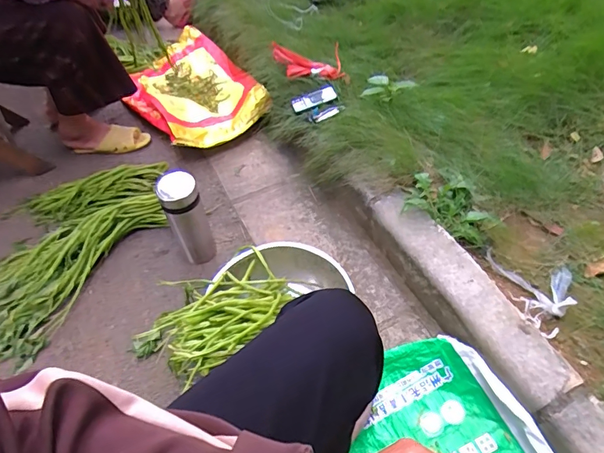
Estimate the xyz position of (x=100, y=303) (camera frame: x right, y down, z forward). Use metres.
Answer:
(-0.465, 0.178, 0.981)

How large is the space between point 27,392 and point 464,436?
717 millimetres

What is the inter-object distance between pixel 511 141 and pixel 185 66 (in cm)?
111.9

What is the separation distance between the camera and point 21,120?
4.532 feet

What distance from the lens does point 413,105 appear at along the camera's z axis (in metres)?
1.212

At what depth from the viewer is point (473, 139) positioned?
1078 millimetres

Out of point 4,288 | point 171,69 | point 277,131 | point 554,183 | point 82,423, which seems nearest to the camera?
point 82,423

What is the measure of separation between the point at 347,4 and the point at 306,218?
98.5 centimetres

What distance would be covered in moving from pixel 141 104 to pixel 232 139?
1.139ft

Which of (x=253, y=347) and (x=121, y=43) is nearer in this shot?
(x=253, y=347)

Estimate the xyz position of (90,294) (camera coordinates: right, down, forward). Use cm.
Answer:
(-49.6, 16.0, 99.7)

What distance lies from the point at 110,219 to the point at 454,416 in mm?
882

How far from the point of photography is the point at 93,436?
0.274 metres

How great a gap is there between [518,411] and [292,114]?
0.882 meters

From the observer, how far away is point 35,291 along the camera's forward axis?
3.130 feet

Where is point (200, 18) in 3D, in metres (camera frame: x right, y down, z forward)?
(-0.377, -0.771, 1.581)

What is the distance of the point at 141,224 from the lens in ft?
3.579

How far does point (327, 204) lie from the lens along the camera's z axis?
1168 millimetres

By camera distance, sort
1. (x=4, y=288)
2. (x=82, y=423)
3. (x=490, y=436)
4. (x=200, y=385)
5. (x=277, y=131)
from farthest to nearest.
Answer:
(x=277, y=131) → (x=4, y=288) → (x=490, y=436) → (x=200, y=385) → (x=82, y=423)

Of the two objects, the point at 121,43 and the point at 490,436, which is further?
the point at 121,43

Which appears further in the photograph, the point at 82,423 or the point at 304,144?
the point at 304,144

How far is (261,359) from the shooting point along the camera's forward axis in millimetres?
440

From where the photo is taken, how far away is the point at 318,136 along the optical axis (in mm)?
1112
